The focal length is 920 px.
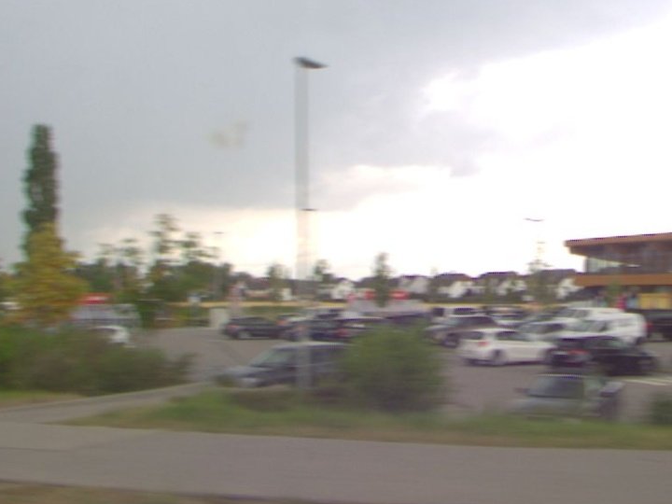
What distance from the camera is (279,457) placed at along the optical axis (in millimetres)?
8983

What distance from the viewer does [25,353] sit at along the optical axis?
19.4m

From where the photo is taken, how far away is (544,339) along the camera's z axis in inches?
1552

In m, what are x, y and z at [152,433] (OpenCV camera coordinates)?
(-2.12, 2.05, 10.94)

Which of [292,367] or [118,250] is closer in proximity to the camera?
[118,250]

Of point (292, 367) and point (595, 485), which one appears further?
point (292, 367)

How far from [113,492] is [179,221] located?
14956 millimetres

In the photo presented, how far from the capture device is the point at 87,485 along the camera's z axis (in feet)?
24.9

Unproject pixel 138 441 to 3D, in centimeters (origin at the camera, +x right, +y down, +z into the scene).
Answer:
(-213, 201, 1026)

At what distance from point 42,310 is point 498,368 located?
16.9 meters

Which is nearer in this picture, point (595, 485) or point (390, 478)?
point (595, 485)

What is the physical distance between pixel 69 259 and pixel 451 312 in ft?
136

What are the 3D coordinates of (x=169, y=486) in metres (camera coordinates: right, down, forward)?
(-1.32, 1.81, 7.45)

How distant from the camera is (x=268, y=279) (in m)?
65.7

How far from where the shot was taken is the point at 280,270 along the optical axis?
217 feet

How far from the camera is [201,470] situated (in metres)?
8.33

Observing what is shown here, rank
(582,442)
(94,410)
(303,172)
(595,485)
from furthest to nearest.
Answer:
(303,172) > (94,410) > (582,442) > (595,485)

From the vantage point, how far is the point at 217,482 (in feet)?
24.5

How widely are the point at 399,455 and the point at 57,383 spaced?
1083 cm

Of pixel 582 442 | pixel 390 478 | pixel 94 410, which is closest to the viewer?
pixel 390 478

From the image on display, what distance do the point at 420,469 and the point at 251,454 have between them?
1.93 m

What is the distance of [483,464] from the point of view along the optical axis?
841 centimetres

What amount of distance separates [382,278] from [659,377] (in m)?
22.9
